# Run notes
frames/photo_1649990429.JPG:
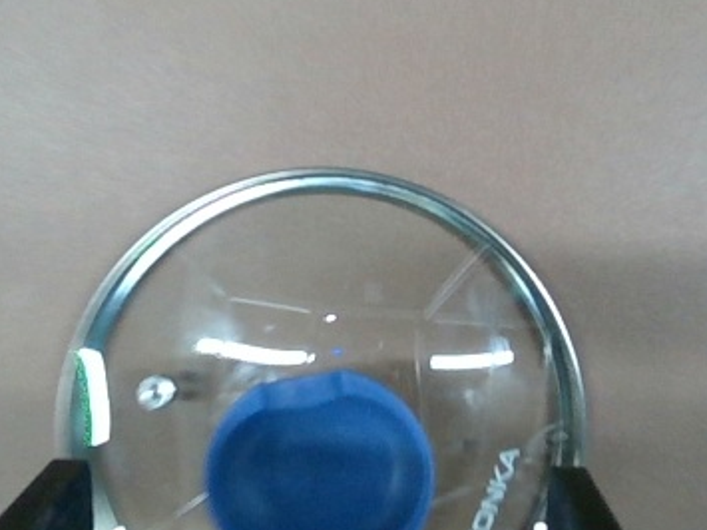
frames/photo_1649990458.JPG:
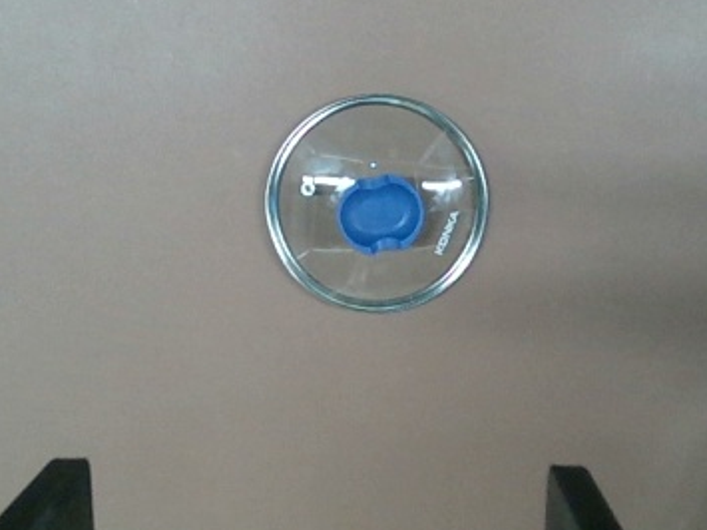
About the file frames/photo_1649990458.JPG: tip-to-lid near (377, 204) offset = right: 0.6 inches, up: 1.4 inches, forward: 15.9 inches
